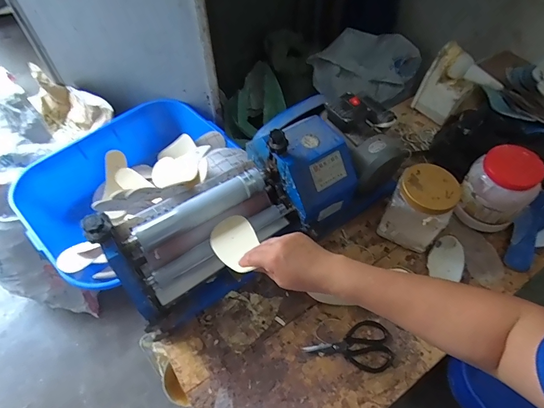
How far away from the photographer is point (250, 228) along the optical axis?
2.208ft

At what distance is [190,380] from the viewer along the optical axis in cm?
67.9

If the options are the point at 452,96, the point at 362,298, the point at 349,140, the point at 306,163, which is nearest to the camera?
the point at 362,298

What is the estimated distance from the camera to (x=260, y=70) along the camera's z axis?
5.754ft

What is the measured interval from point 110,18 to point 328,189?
879mm

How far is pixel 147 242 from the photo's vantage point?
0.636m

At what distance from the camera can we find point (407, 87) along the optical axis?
1.574 metres

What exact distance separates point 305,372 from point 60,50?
4.236 ft

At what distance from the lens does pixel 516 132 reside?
930mm

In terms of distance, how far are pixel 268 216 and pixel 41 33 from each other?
3.488ft

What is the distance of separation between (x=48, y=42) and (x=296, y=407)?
135.1 cm

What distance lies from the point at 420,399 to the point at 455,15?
1411 millimetres

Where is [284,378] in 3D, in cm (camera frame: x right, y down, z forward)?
(2.4, 33.7, 67.7)

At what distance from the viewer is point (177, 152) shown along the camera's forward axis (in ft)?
3.725

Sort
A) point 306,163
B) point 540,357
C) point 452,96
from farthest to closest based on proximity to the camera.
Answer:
point 452,96, point 306,163, point 540,357

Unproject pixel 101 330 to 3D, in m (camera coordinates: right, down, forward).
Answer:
(-0.676, 0.503, 1.420)

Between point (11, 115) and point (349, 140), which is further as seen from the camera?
point (11, 115)

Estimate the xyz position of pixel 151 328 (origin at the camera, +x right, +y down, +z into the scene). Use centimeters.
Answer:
(-21.1, 21.9, 62.4)

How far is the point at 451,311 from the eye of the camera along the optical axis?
15.07 inches

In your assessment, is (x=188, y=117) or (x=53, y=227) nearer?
(x=53, y=227)

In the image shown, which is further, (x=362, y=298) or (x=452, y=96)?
(x=452, y=96)

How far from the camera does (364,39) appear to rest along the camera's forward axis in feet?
4.822

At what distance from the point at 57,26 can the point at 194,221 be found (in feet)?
3.120
